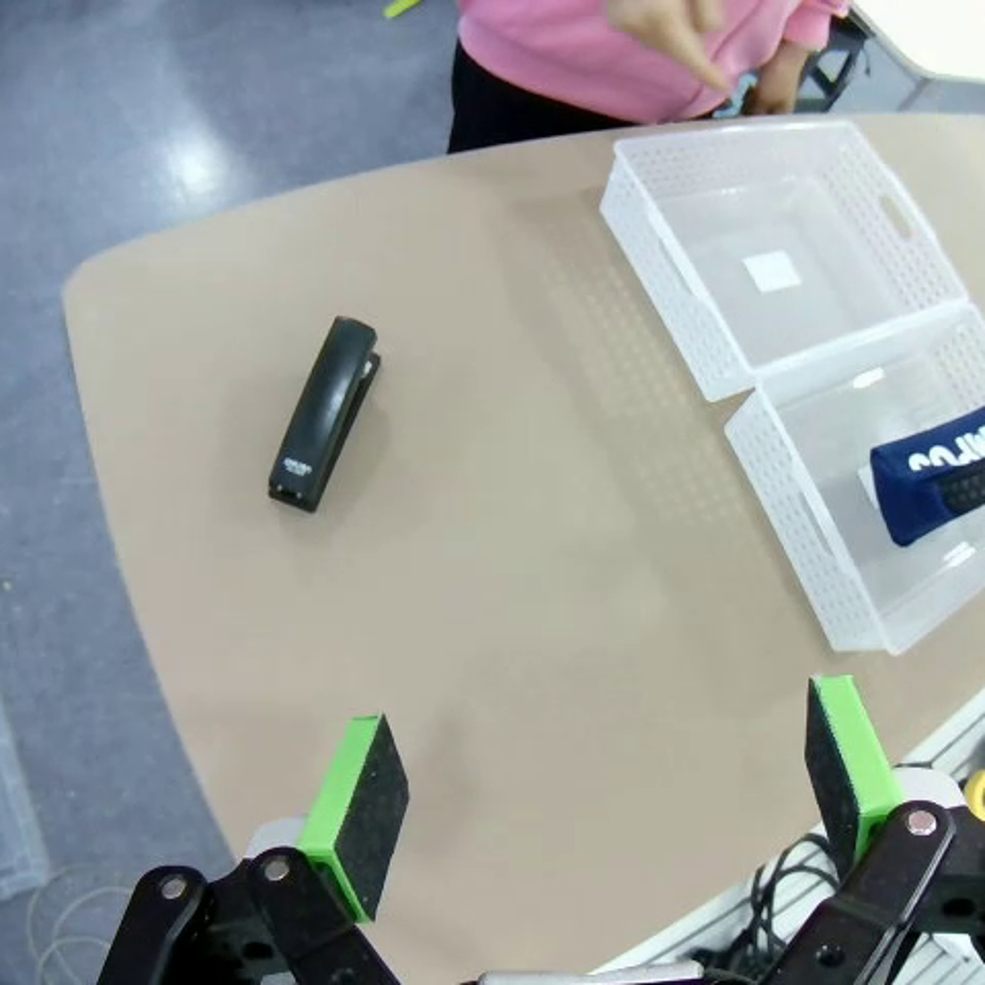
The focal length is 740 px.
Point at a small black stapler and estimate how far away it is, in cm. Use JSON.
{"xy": [347, 364], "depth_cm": 43.7}
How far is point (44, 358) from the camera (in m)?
1.30
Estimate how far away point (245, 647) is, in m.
0.43
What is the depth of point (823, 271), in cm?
64.4
